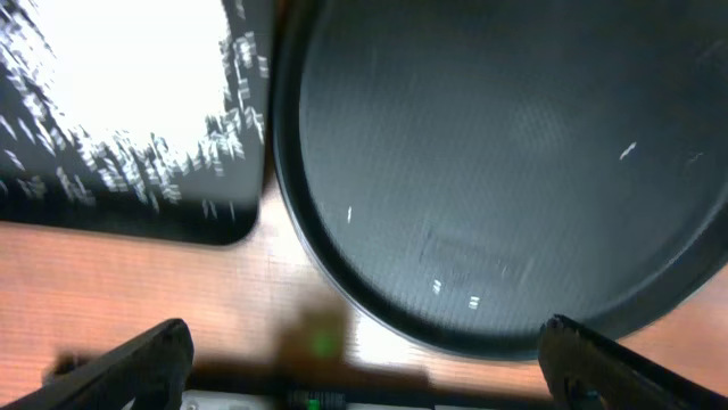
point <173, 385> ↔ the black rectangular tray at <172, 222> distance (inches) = 8
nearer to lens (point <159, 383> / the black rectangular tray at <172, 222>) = point <159, 383>
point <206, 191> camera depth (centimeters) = 26
